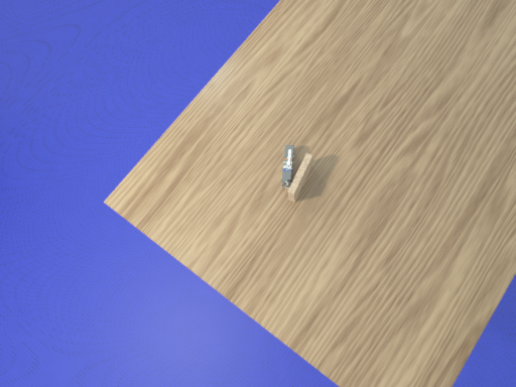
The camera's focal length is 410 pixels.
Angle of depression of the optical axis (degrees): 69°
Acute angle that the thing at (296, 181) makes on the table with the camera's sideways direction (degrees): 64°
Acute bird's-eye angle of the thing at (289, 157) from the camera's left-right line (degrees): 84°
